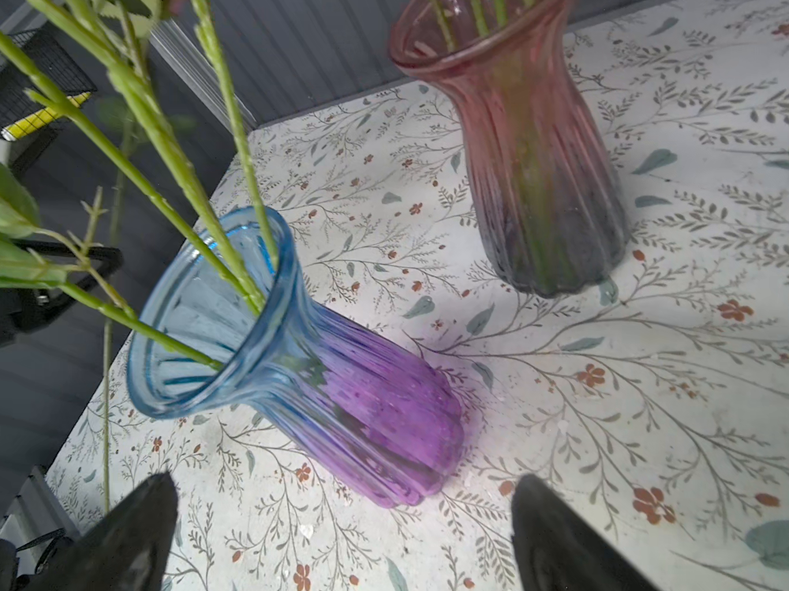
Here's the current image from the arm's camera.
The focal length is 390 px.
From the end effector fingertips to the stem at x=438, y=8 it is 233 millimetres.
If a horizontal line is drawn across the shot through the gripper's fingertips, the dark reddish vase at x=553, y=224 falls above it.
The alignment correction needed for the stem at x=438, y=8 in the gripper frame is 57 millimetres to the right and 115 millimetres up.
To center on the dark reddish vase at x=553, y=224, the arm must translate right.
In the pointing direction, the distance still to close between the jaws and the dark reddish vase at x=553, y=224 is 178 millimetres.
